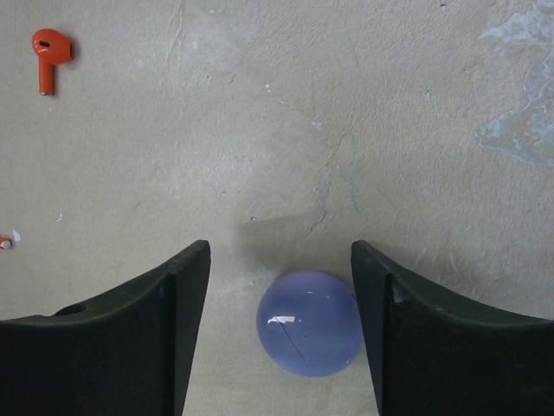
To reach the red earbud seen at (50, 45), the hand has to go left.
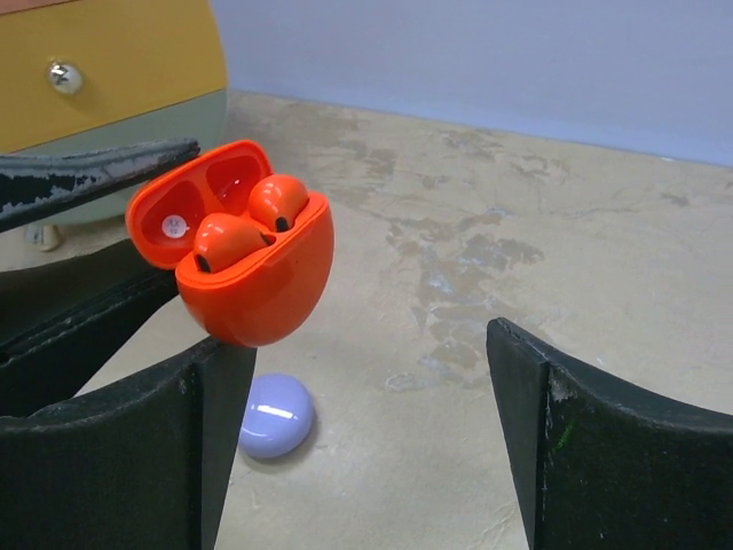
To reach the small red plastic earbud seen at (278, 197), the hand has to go left.
